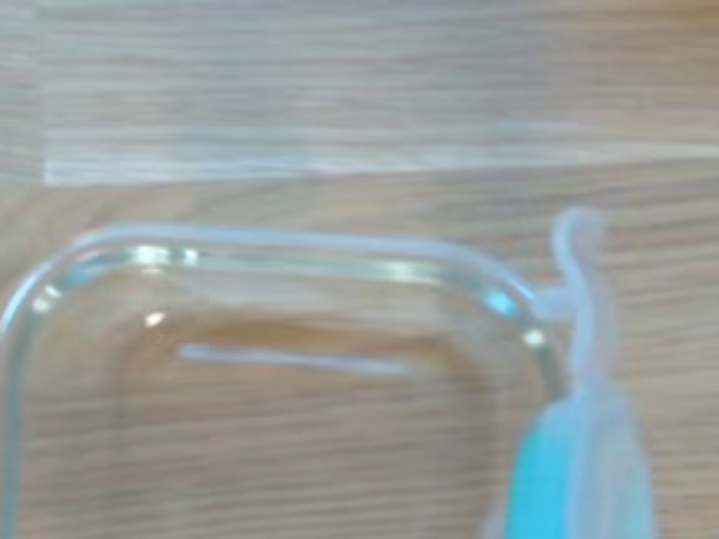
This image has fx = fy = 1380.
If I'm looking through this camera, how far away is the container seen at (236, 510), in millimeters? 347mm
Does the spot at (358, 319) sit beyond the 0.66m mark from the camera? no
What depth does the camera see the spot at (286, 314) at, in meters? 0.349m
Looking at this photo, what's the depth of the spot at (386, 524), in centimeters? 34.7cm
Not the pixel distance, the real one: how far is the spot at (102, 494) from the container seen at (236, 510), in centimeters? 3.4cm
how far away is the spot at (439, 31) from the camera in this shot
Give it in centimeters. 35.3cm
